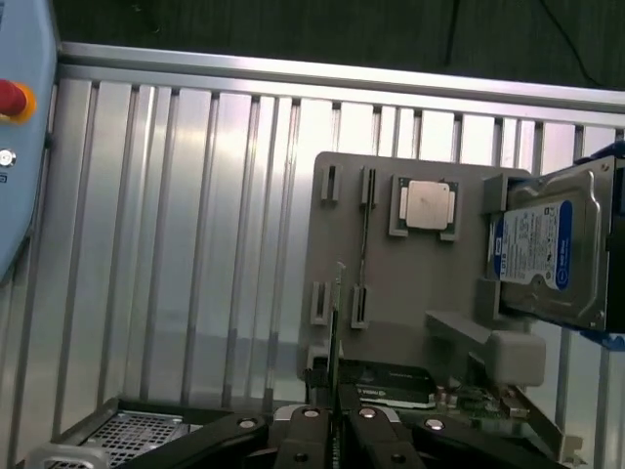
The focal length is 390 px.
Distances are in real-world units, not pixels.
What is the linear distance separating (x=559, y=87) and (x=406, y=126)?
0.516 ft

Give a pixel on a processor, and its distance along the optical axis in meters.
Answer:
(427, 204), 0.348 meters

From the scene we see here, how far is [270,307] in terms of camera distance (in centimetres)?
36.4

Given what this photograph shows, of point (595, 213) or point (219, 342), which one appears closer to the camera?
point (595, 213)

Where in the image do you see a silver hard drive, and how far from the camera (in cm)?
[547,249], 26.5 cm

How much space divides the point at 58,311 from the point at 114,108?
20.2 centimetres

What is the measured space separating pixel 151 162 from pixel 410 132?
0.252 metres

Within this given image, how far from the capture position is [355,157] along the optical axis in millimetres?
365

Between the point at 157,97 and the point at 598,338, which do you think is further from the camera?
the point at 157,97

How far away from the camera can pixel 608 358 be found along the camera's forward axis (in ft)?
1.205

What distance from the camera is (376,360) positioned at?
35.4cm

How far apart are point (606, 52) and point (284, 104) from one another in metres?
1.426

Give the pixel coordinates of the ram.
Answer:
(338, 326)

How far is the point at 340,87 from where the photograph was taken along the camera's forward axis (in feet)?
1.244

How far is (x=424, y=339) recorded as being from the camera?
1.169ft

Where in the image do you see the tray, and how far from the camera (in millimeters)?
[429, 284], 359 millimeters

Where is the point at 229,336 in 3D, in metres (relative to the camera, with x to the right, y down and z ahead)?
(-0.078, 0.092, 0.364)

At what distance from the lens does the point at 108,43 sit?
122.7 cm

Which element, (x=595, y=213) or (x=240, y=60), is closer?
(x=595, y=213)

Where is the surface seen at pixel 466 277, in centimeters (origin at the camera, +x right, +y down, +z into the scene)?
(14.5, 3.6, 35.9)

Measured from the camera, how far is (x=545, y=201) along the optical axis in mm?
273
